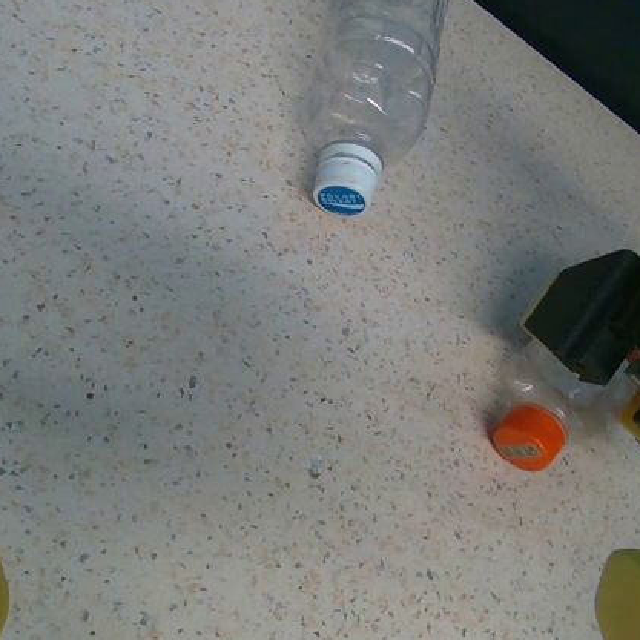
From the camera's view, to catch the orange cap at (x=528, y=438) before it topples sideways into the smooth pale cap at (x=347, y=172), put the support on its right or left side?
left

Which direction, right or left, would a camera pan that heads toward the orange cap at (x=528, y=438)?
right

If paint floods the photo upward from the bottom, does the bottle at (x=375, y=72) stay clear of it longer than the orange cap at (x=528, y=438)?
yes

